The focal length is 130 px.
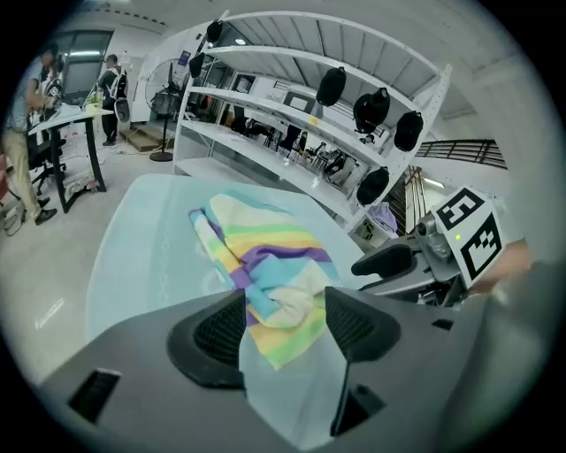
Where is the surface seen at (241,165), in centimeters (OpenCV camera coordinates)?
(-56.3, -81.4, 168.1)

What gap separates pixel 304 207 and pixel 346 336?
448 mm

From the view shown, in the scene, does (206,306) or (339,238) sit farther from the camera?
(339,238)

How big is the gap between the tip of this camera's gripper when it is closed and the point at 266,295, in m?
0.032

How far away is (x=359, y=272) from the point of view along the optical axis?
19.1 cm

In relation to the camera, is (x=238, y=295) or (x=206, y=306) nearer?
(x=206, y=306)

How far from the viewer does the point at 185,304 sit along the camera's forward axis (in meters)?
0.054

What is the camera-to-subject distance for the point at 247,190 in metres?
0.395

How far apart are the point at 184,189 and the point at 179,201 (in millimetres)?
50

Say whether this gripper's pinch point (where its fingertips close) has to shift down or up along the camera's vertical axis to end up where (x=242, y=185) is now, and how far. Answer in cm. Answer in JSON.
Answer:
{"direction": "up", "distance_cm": 18.3}

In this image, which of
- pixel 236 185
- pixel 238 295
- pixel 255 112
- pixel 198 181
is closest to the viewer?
pixel 238 295

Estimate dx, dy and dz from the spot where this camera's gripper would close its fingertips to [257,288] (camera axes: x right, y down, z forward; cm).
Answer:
(-3.3, 1.1, 1.5)

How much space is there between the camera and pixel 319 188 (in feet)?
3.410

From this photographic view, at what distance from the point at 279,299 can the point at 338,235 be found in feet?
1.203

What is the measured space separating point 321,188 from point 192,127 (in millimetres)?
1382

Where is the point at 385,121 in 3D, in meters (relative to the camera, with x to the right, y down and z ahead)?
(0.915, -0.933, 0.829)

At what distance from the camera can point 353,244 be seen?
0.433 metres

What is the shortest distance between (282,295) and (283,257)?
0.044 meters

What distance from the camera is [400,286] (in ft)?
0.366

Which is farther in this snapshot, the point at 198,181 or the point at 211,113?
the point at 211,113

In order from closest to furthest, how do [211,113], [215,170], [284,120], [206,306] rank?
[206,306]
[284,120]
[215,170]
[211,113]

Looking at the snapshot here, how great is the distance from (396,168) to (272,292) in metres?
0.955

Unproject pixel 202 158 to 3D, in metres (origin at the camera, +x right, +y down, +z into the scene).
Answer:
(-1.116, -0.929, 1.572)

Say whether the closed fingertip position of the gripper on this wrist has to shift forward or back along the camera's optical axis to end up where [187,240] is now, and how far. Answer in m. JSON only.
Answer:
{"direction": "forward", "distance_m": 0.078}

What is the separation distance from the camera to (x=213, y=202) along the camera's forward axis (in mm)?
173

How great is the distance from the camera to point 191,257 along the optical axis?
0.172 meters

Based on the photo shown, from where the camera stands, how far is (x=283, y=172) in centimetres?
92.5
